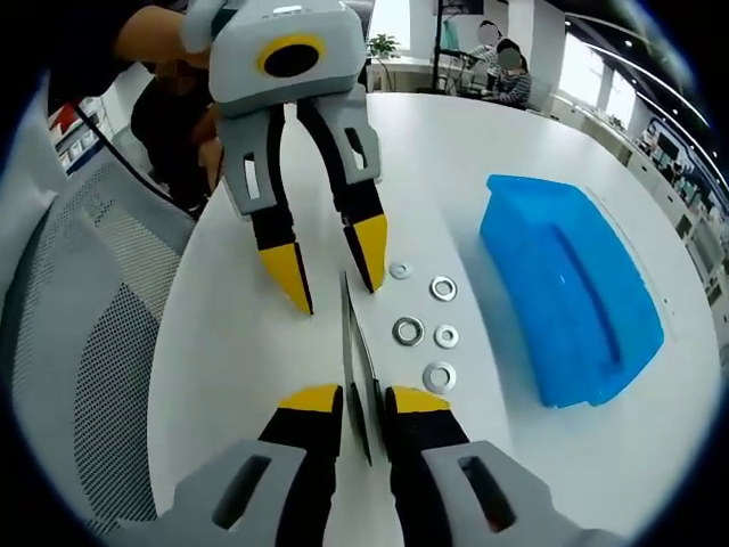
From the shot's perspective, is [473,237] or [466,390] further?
[473,237]

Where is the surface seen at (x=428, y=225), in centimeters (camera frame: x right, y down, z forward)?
(5.3, -4.4, 19.3)

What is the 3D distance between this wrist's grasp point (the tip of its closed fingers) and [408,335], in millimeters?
38

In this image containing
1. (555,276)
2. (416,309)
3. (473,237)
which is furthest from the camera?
(473,237)

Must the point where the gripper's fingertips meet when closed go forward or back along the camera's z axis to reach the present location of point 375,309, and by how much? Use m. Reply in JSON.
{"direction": "forward", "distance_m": 0.026}

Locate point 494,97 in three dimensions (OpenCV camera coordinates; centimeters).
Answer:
(105.8, -147.8, 133.4)

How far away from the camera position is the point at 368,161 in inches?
4.95

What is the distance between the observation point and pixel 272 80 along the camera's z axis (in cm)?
7.8

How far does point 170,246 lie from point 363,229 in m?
0.225

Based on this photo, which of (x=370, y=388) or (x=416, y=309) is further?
(x=416, y=309)

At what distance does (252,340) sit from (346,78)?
0.163 meters

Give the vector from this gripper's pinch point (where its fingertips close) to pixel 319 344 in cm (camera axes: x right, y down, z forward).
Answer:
(-3.2, -2.2, 1.3)

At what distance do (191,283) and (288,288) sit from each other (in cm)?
11.1

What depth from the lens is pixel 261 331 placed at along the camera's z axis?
0.144 m

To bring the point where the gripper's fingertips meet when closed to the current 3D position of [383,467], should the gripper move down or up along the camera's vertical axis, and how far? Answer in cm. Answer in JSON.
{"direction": "down", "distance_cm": 3.6}

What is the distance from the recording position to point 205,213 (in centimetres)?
22.5

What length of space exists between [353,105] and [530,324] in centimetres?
17.2

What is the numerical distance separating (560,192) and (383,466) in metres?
0.252

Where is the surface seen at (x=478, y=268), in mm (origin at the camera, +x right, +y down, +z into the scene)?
(85, -7, 166)

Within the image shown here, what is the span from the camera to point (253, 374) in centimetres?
12.7

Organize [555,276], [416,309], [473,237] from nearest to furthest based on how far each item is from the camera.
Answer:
[555,276] → [416,309] → [473,237]

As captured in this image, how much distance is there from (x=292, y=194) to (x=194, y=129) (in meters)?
0.709

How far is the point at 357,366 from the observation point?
0.428 ft

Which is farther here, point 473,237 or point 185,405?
point 473,237

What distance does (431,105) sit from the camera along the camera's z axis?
16.72 inches

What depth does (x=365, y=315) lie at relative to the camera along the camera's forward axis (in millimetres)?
149

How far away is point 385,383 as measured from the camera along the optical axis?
0.407 feet
